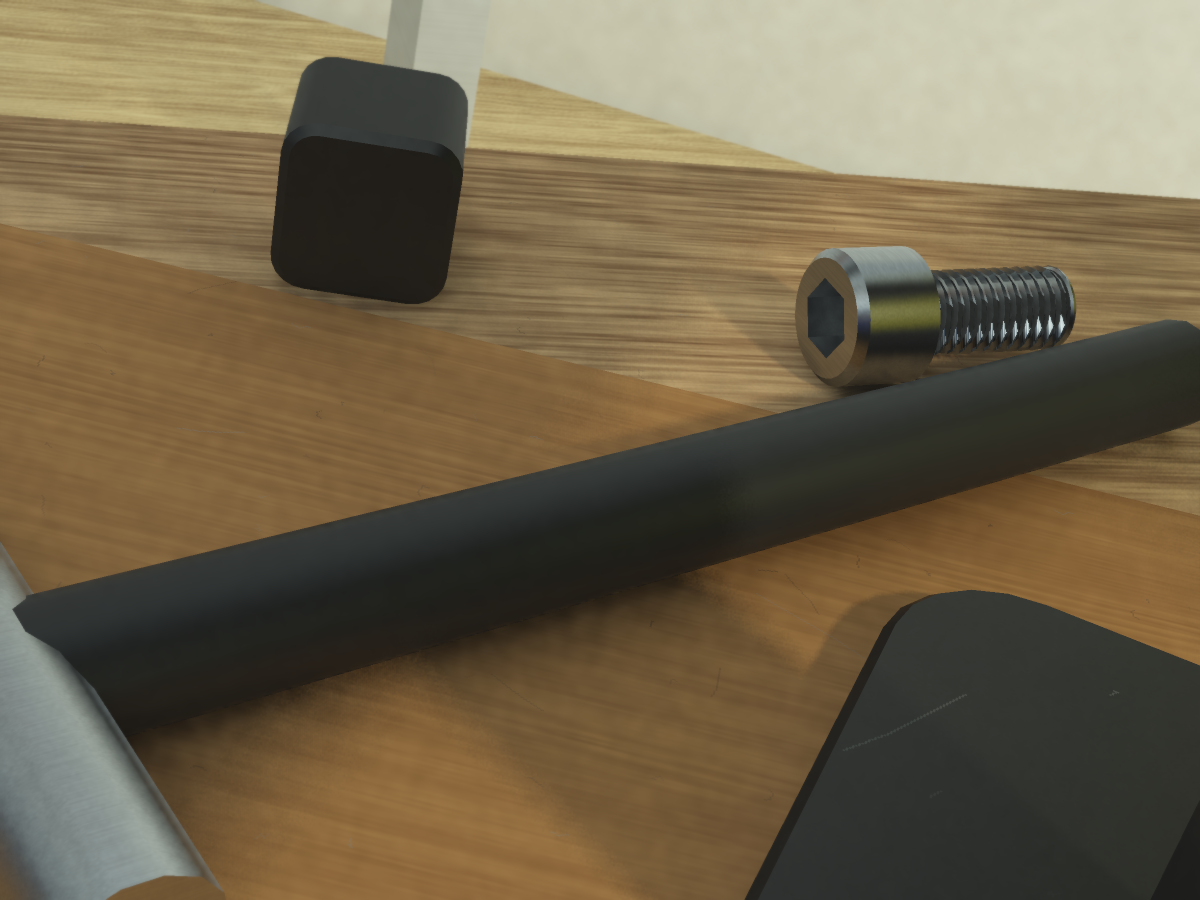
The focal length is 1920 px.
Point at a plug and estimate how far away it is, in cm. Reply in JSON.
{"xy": [370, 181], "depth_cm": 41.0}
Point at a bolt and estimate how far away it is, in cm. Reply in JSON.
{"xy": [920, 313], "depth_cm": 41.9}
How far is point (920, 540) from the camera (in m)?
0.389
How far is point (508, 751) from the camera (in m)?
0.316
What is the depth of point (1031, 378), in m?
0.401
